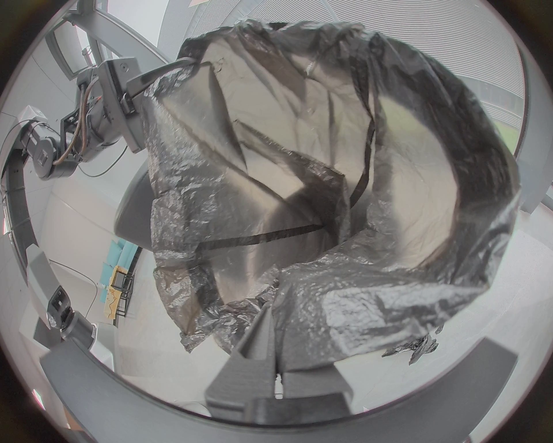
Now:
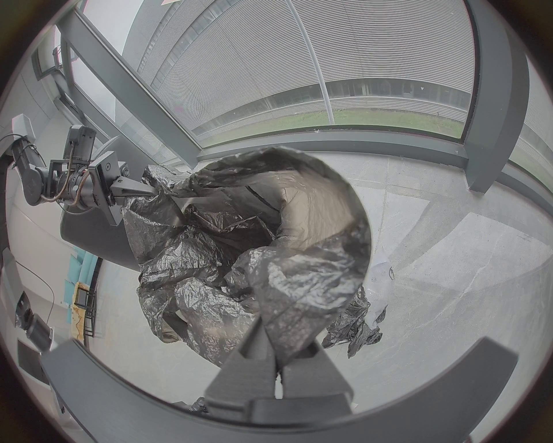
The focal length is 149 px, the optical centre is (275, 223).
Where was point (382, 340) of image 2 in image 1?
[436, 350]
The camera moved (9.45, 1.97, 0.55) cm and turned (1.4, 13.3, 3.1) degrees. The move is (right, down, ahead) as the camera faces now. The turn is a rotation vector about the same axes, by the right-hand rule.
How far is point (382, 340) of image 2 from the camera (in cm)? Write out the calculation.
In image 1: (436, 350)
Lens distortion: too large to triangulate
Depth by eye ≈ 20.7 cm
